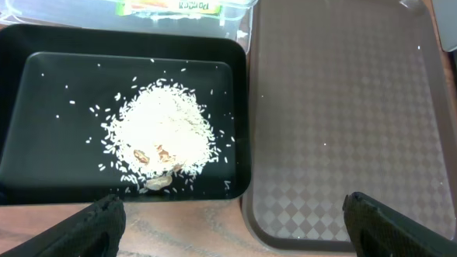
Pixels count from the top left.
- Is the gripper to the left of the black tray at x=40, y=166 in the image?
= no
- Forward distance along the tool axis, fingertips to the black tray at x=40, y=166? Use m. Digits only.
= 0.143
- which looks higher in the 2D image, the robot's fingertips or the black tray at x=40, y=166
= the black tray at x=40, y=166
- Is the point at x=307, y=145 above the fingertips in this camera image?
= yes
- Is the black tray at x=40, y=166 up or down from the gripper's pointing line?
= down
